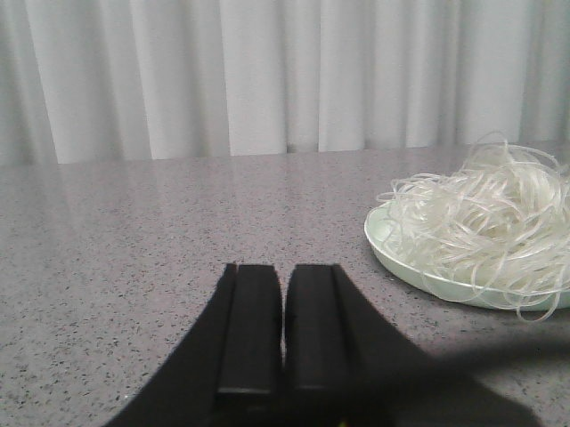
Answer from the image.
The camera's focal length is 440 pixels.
[INFO] depth of pixel (354, 365) (centimeters): 8
[INFO] distance camera to pixel (34, 27) (centimeters): 67
[INFO] pixel (524, 46) vs pixel (6, 373) closest: pixel (6, 373)
[INFO] Euclidean pixel (354, 365)–pixel (524, 46) (centimeters): 73
[INFO] pixel (261, 79) depth (centimeters): 70
[INFO] measured depth of pixel (419, 371) (centimeters): 7
[INFO] camera range to pixel (165, 127) (centimeters): 73
